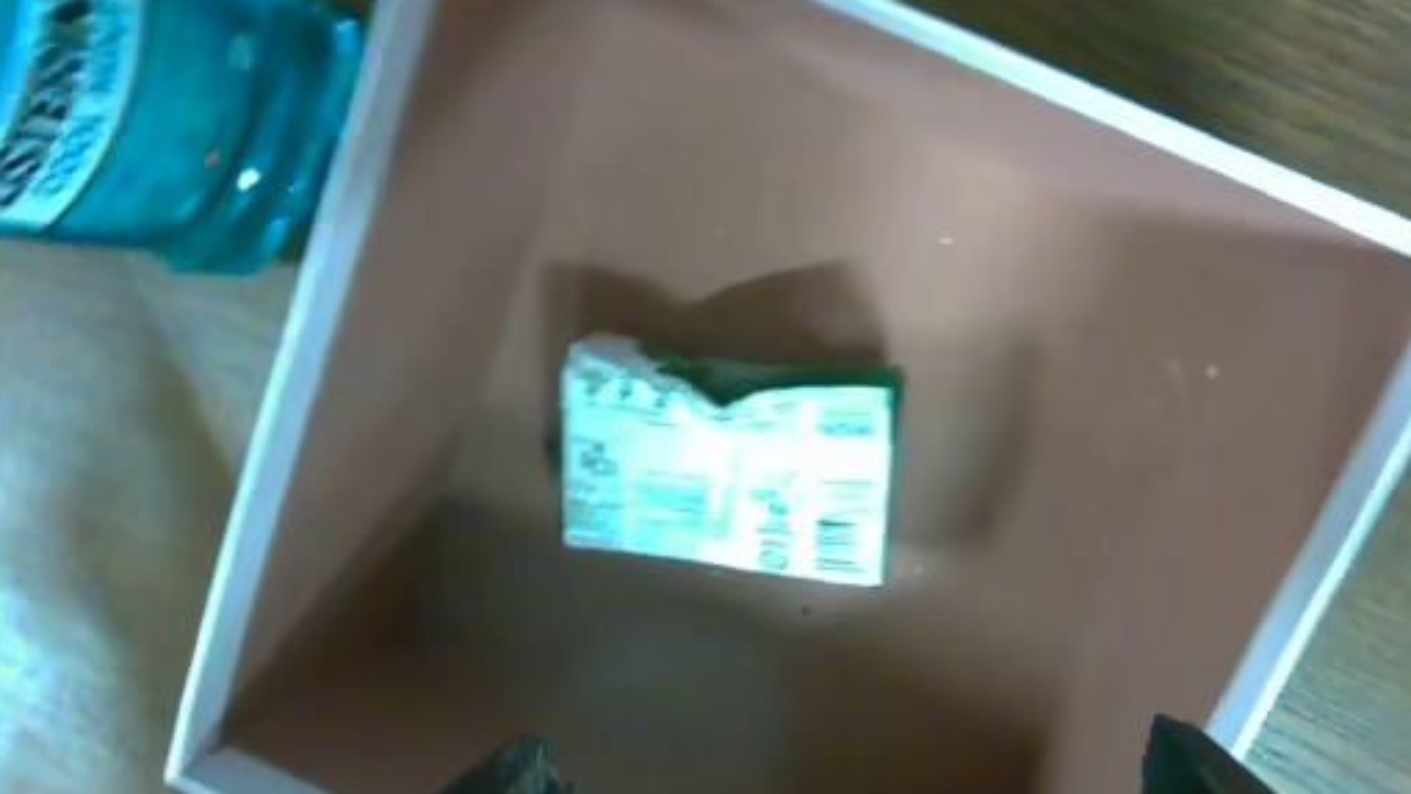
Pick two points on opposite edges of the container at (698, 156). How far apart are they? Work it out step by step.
Real span ≈ 20.0 cm
Edge pixels: (296, 304), (1277, 688)
Span in pixels = sqrt((1277 - 296)^2 + (688 - 304)^2) = 1053 px
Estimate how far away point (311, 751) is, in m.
0.209
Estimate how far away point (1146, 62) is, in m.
0.231
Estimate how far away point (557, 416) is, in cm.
25.9
